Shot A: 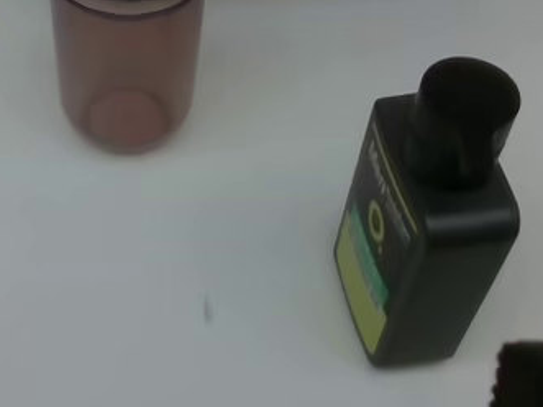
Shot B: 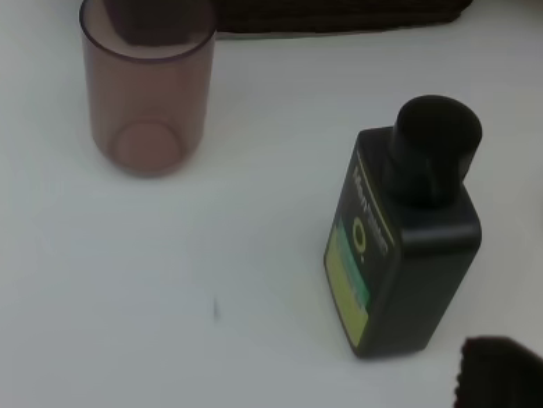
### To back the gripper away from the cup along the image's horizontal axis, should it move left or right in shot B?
right

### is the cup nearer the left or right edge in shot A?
left

